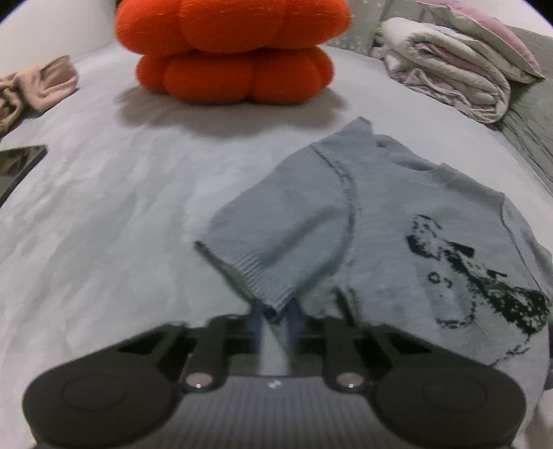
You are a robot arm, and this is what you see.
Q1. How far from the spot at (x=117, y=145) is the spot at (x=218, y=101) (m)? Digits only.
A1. 0.154

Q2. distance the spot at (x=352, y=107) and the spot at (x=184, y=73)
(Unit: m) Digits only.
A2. 0.281

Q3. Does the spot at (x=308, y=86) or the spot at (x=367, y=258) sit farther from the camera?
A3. spot at (x=308, y=86)

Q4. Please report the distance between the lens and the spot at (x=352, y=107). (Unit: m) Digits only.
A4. 0.394

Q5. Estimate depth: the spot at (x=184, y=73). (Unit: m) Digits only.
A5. 0.274

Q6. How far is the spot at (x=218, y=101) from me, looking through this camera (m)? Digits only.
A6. 0.316

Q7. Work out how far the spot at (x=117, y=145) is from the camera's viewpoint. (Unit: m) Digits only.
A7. 0.238

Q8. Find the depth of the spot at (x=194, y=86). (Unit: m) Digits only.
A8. 0.287

